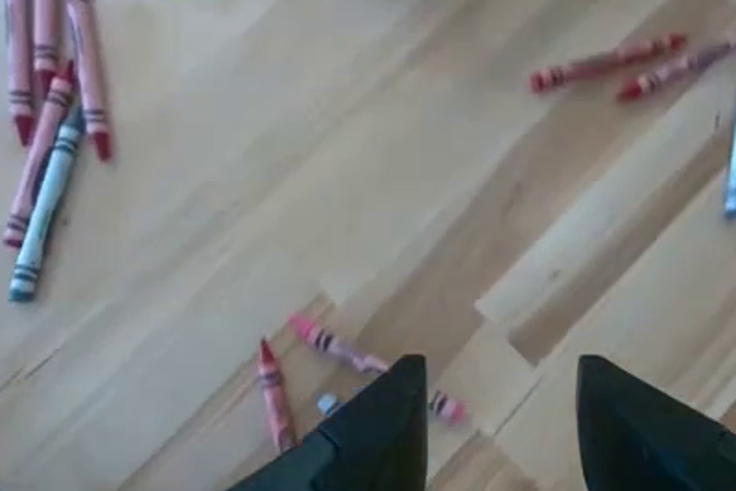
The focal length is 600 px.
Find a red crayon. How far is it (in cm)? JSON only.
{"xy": [631, 54], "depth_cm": 32.2}
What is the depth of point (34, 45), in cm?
28.0
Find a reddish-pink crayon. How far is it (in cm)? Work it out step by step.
Position in the image: (58, 100)
Edge pixels: (7, 245), (71, 64)
Size in pixels = √((71 - 7)² + (245 - 64)²) = 192 px
Real size ≈ 9.0 cm
Distance from the camera = focal length × real size / size in pixels = 600 × 9.0 / 192 = 28.1 cm
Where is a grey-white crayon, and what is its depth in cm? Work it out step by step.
Position in the image: (63, 155)
Edge pixels: (17, 302), (77, 106)
Size in pixels = √((77 - 17)² + (302 - 106)²) = 205 px
Real size ≈ 9.4 cm
Distance from the camera = focal length × real size / size in pixels = 600 × 9.4 / 205 = 27.5 cm
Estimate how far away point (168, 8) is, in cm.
29.2
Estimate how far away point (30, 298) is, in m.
0.267
